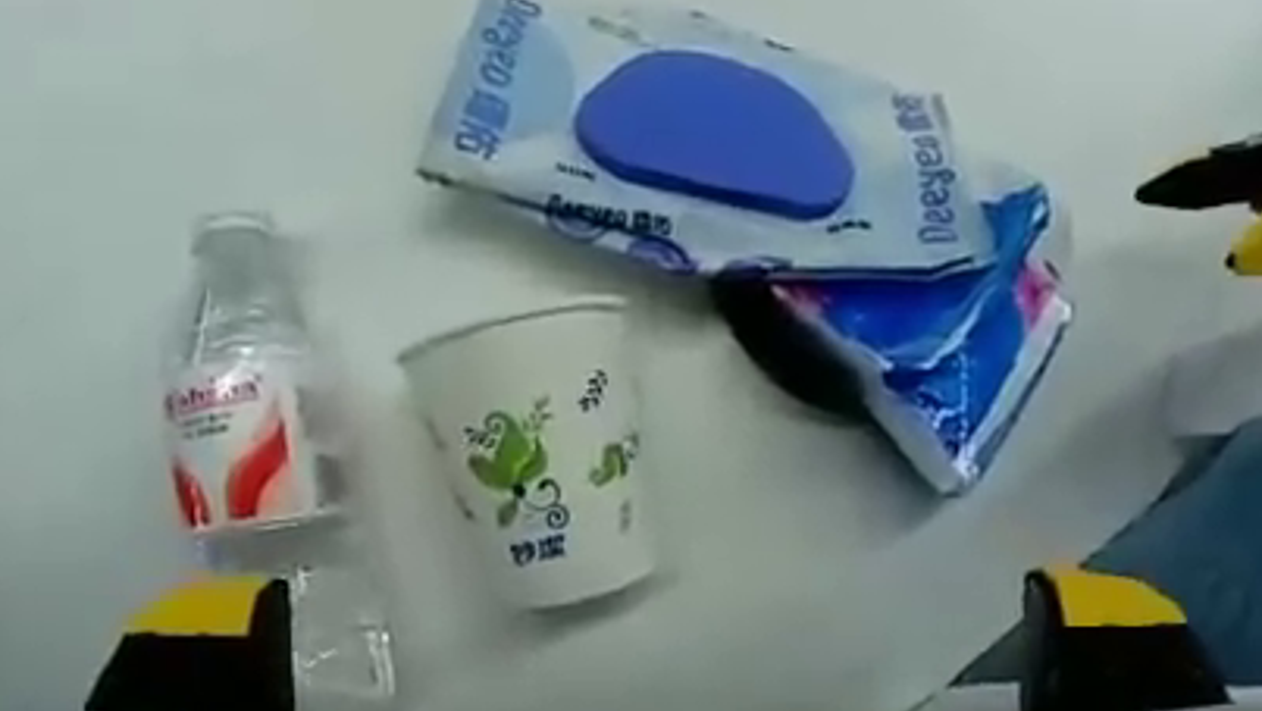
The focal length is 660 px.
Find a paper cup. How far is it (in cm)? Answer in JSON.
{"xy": [521, 396], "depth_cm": 17.0}
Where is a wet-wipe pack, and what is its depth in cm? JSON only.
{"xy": [668, 136], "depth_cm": 24.2}
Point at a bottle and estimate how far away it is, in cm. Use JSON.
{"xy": [255, 402], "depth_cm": 15.9}
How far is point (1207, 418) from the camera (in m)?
0.299
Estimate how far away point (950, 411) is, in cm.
22.0
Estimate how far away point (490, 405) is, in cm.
16.9
